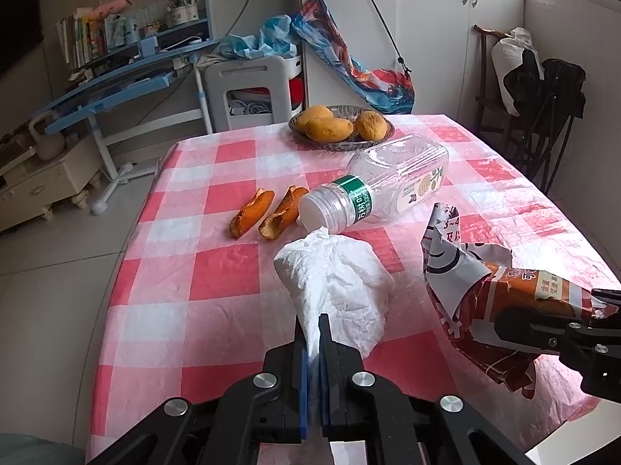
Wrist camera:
**At what distance from the camera does the shallow woven basket @ (350, 141) appear?**
14.2 inches.

**Which sits in front relative to the camera, the white plastic stool @ (273, 74) or the tissue @ (334, 275)?**
The tissue.

**What does the bottle @ (389, 176) measure across?**
2.6 inches.

